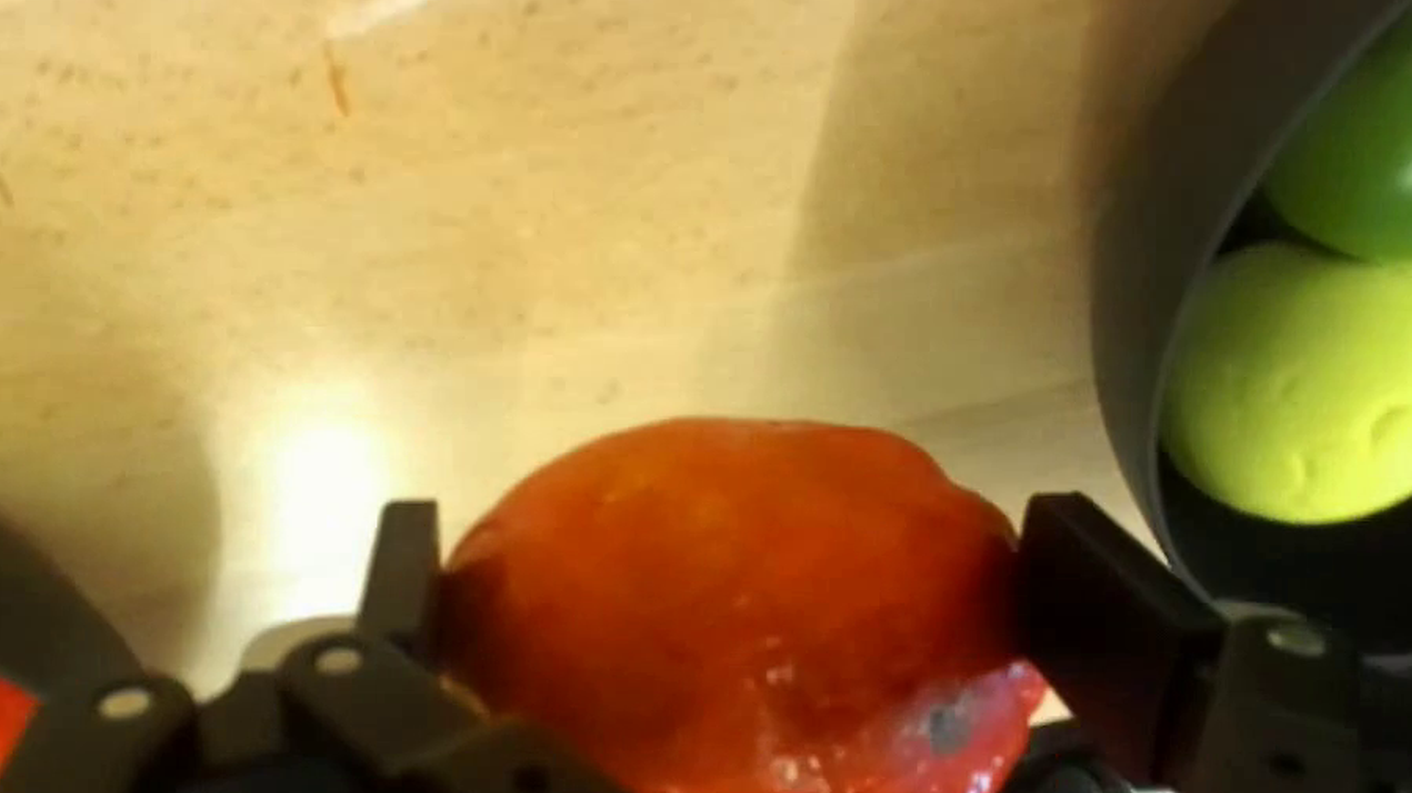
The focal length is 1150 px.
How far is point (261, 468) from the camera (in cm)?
26.2
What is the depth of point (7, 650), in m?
0.21
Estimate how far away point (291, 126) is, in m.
0.22
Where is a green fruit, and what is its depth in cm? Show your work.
Position in the image: (1331, 363)
Edges: (1307, 523), (1346, 261)
Size in pixels = √((1346 - 1307)² + (523 - 261)²) = 265 px
True size ≈ 5.3 cm
Depth = focal length · true size / size in pixels = 1150 · 5.3 / 265 = 23.0 cm
